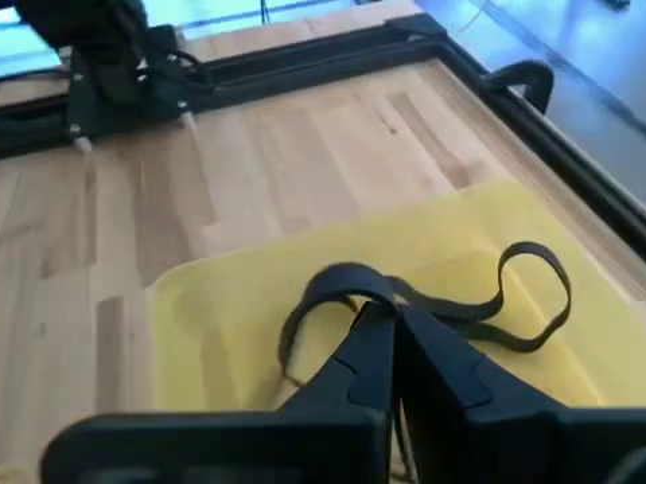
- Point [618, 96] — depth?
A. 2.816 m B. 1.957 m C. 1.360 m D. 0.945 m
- B. 1.957 m
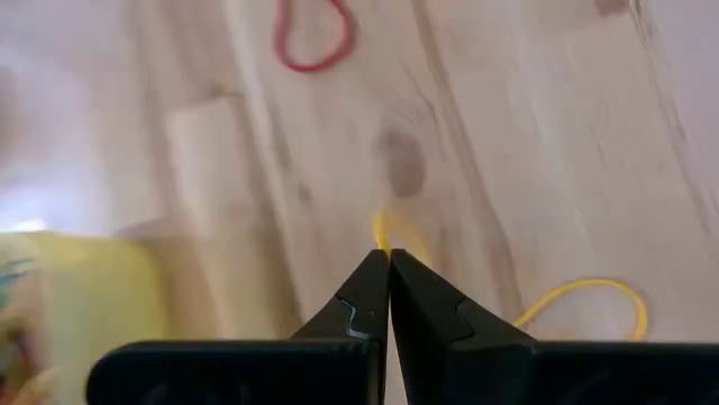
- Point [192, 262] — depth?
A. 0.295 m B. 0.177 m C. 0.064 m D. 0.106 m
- B. 0.177 m
